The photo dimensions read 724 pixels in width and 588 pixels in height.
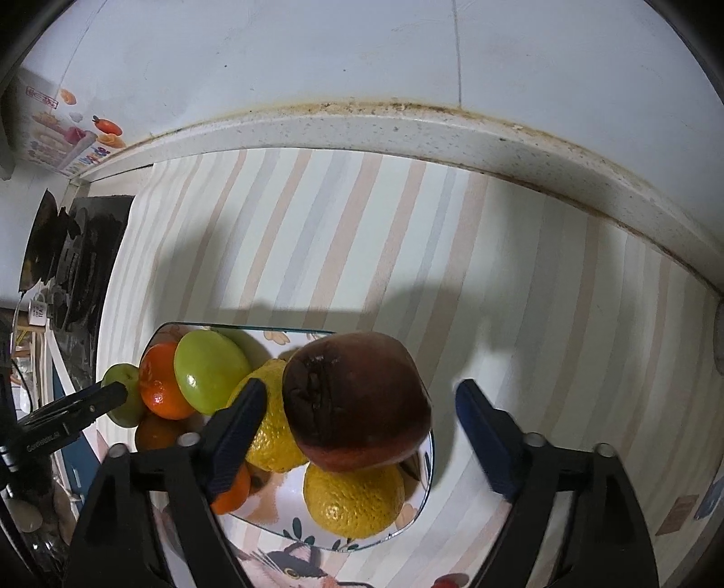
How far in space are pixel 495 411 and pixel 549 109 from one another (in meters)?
0.16

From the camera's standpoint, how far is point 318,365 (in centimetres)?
10.0

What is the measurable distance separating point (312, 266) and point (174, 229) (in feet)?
0.64

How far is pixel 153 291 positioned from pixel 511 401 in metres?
0.36

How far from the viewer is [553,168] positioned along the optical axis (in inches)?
5.32

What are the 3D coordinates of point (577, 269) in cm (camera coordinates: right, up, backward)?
(14.9, 2.6, -14.9)

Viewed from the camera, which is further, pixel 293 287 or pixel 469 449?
pixel 293 287

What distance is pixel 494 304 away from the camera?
0.16m

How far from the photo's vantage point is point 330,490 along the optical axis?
0.12 meters

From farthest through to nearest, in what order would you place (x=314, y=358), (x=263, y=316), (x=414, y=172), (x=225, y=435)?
1. (x=263, y=316)
2. (x=414, y=172)
3. (x=314, y=358)
4. (x=225, y=435)

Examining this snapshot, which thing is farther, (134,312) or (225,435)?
(134,312)

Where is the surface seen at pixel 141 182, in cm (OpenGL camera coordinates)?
(-35.1, 20.1, -31.3)

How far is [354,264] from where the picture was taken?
0.635 ft

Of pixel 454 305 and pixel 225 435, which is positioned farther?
pixel 454 305

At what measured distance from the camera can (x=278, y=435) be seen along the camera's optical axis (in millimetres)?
125

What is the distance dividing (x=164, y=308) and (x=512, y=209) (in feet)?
1.10

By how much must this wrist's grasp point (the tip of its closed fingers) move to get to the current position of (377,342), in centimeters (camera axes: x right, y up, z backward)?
(0.6, 2.3, 2.2)

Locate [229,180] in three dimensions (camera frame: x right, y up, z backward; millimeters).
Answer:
(-134, 130, -243)

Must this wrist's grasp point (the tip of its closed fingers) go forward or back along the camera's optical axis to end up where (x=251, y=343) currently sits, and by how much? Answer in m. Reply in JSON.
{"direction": "forward", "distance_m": 0.052}

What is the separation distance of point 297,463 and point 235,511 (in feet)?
0.37

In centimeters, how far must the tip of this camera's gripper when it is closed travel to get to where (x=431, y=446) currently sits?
5.5

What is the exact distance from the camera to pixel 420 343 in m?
0.17

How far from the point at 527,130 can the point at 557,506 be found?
10.34 inches

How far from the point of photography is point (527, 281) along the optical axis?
15.9 cm

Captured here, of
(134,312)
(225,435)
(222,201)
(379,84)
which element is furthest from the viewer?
(134,312)

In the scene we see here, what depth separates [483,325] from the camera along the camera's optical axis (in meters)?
0.17

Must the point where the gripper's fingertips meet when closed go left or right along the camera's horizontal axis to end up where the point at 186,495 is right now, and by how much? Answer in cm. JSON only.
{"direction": "left", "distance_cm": 4.3}
